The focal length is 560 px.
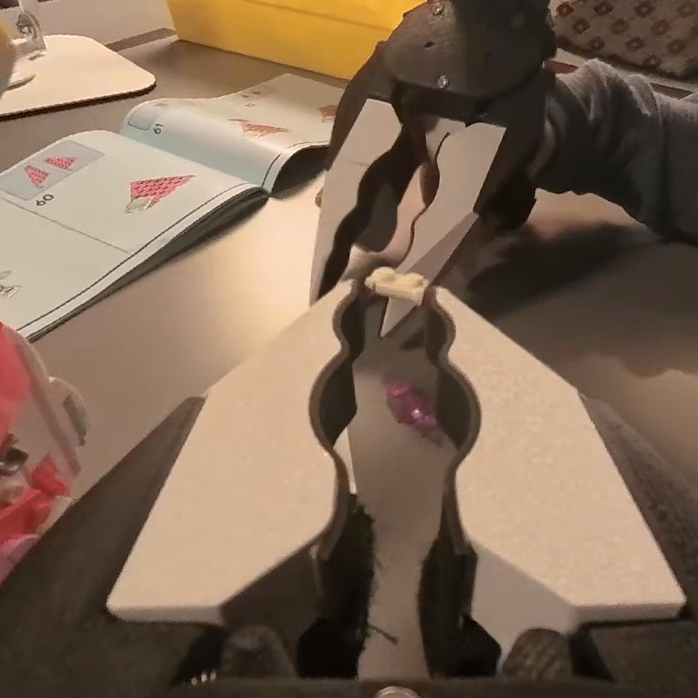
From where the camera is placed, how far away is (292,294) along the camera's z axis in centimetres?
27.7

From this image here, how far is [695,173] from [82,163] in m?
0.35

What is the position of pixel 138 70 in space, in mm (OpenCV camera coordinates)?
(-174, -236, 486)

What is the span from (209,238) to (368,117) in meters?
0.11

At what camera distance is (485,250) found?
0.31 metres

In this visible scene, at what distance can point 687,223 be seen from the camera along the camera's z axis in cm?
30.6

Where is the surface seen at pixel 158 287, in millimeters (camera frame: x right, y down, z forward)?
(-89, -30, 276)

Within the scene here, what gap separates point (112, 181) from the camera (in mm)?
328

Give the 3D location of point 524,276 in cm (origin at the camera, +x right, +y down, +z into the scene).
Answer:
(9.7, -4.0, 29.3)

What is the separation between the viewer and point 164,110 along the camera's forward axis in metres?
0.39

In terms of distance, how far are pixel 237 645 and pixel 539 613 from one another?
0.113ft

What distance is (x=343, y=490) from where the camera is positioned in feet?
0.26

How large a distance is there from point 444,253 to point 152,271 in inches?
5.80

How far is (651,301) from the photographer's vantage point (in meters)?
0.28

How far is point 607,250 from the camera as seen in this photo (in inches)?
12.40

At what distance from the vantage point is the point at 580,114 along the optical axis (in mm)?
275

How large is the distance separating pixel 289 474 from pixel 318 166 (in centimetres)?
32.9
